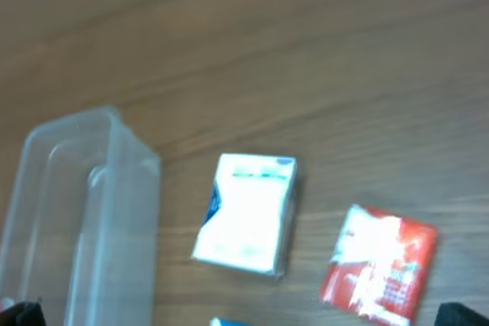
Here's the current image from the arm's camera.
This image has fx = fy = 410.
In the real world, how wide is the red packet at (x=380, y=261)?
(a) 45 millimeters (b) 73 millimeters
b
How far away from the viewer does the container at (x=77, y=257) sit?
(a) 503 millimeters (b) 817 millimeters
a
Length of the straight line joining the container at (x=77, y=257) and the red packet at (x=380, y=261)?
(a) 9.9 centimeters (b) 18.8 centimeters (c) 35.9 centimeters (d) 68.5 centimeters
c
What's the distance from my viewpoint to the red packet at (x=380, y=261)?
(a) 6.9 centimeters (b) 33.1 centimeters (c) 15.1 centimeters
b
